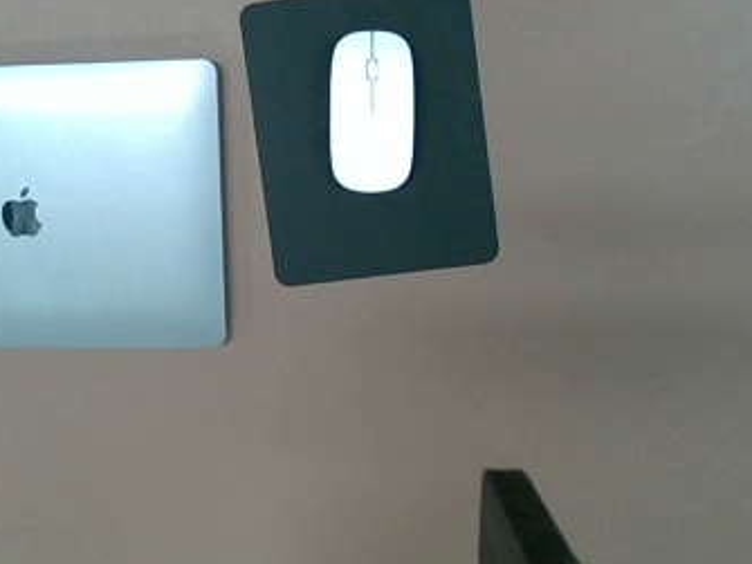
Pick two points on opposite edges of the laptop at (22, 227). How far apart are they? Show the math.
Actual size ≈ 20.9 cm
Edges: (17, 67), (26, 346)
Size in pixels = √((26 - 17)² + (346 - 67)²) = 279 px
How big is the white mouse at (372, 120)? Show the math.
Actual size ≈ 11.4 cm
Edges: (372, 30), (372, 192)
Size in pixels = 192 - 30 = 162 px
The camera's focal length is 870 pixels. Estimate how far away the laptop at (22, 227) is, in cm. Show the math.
Distance = focal length × actual size / size in pixels = 870 × 20.9 / 279 = 65.2 cm
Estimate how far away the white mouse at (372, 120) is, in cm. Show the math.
Distance = focal length × actual size / size in pixels = 870 × 11.4 / 162 = 61.2 cm
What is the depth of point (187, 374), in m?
0.658
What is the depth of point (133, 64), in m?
0.629
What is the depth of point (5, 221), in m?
0.650
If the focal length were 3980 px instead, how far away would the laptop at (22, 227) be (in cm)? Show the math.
Distance = focal length × actual size / size in pixels = 3980 × 20.9 / 279 = 298.1 cm
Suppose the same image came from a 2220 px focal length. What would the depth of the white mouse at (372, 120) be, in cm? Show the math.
Distance = focal length × actual size / size in pixels = 2220 × 11.4 / 162 = 156.2 cm
